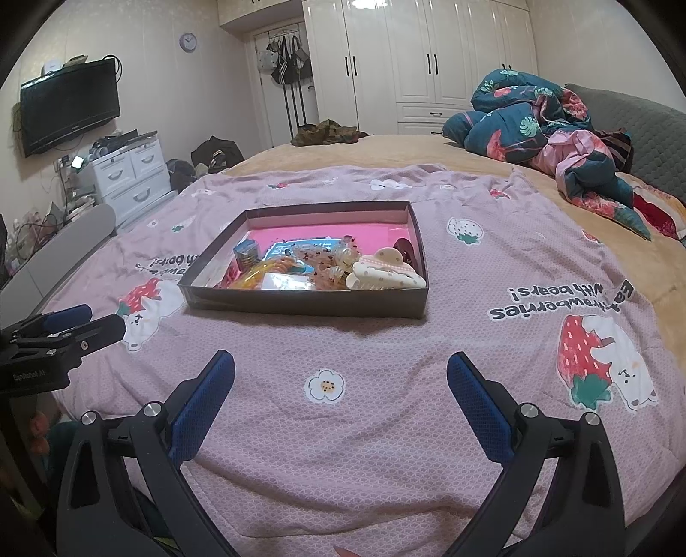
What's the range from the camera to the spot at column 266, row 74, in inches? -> approx. 98.2 inches
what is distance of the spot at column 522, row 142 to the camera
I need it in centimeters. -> approx. 74.8 centimeters
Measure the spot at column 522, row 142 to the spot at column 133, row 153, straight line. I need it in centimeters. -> approx. 197.6 centimeters
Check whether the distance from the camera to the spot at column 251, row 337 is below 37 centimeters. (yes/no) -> yes
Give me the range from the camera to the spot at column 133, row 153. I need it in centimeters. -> approx. 104.9 centimeters
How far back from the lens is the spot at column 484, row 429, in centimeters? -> approx. 7.0 centimeters
